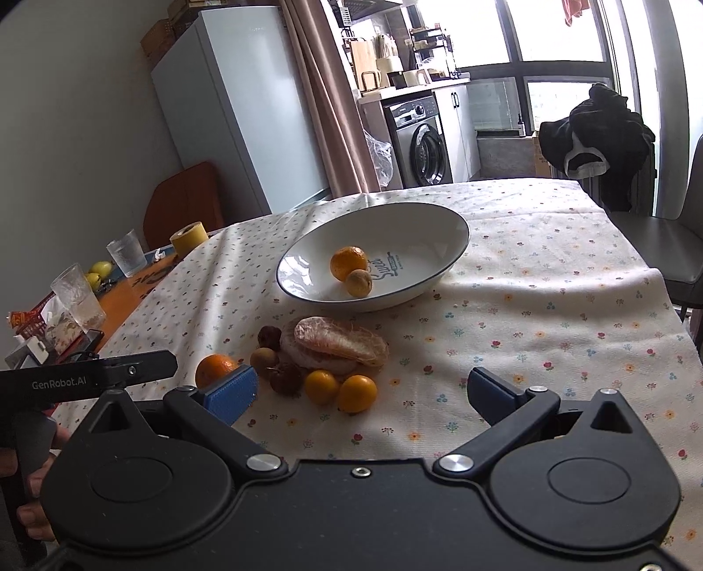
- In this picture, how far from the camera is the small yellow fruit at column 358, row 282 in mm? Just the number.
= 309
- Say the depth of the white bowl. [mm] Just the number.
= 362
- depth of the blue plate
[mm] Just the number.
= Blue plate not found
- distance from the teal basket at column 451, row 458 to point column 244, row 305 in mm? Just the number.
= Not in this picture
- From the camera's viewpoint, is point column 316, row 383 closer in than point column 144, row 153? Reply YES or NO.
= YES
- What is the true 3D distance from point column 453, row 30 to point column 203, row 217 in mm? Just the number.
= 2585
